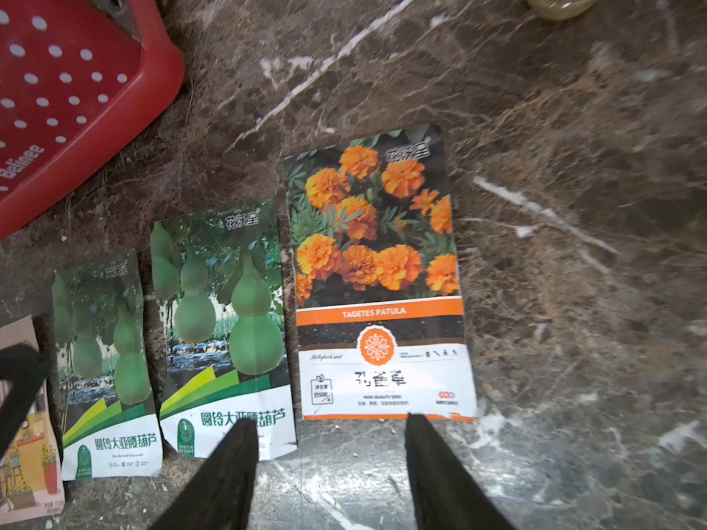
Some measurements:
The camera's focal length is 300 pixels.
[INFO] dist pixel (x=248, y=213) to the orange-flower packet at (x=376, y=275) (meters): 0.107
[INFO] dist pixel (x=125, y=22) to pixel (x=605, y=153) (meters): 0.312
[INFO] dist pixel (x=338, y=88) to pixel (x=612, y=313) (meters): 0.213
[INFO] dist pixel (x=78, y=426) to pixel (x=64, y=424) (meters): 0.019
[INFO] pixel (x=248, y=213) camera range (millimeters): 220
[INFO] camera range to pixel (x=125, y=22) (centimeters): 18.8
